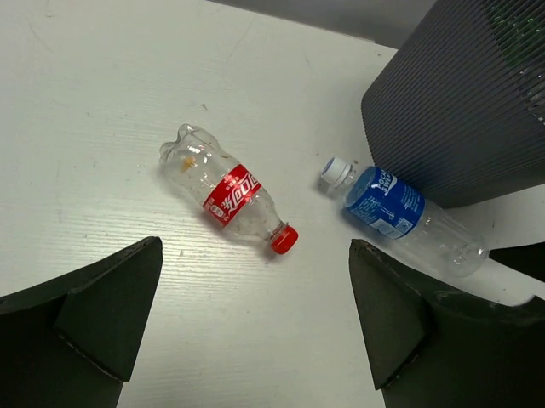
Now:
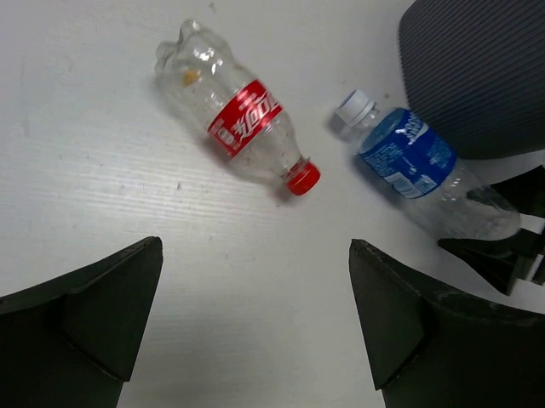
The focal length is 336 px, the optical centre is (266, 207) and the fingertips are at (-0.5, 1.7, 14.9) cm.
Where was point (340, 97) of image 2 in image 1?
[320, 165]
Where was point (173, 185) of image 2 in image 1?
[176, 253]
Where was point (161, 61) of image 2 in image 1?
[164, 155]
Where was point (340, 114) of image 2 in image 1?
[325, 178]
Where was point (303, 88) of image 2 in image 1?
[284, 162]
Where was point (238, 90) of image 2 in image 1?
[225, 174]
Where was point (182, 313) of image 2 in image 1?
[185, 363]
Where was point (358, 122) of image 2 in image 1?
[340, 183]
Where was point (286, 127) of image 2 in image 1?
[266, 200]
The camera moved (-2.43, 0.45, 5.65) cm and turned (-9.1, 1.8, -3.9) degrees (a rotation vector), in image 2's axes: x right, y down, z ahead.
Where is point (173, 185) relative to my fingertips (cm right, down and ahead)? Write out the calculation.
Same point in image 1: (176, 253)
Lens distortion: small
Without the rotation = (176, 253) rotated by (9.1, -1.8, 3.9) degrees = (164, 193)
Parallax in x = 164 - 173 = -9 px, too small to triangulate
Depth by eye ~ 27.7 cm
Right of the camera = (x - centre x) * depth / focal length = (173 - 266) * 27.7 / 336 = -7.7 cm
Down from the camera = (y - centre y) * depth / focal length = (185 - 207) * 27.7 / 336 = -1.8 cm
Offset = (right, down, depth) - fingertips = (-7.7, -1.8, 27.7) - (-0.5, 1.7, 14.9) = (-7.2, -3.5, 12.8) cm
Between the fingers? no
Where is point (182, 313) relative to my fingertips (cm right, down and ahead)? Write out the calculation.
Same point in image 1: (185, 363)
Lens distortion: small, but the shift is too small to rely on once the turn is undone
Depth by eye ~ 26.6 cm
Right of the camera = (x - centre x) * depth / focal length = (182 - 266) * 26.6 / 336 = -6.7 cm
Down from the camera = (y - centre y) * depth / focal length = (313 - 207) * 26.6 / 336 = 8.4 cm
Offset = (right, down, depth) - fingertips = (-6.7, 8.4, 26.6) - (-0.5, 1.7, 14.9) = (-6.2, 6.7, 11.7) cm
Between the fingers? no
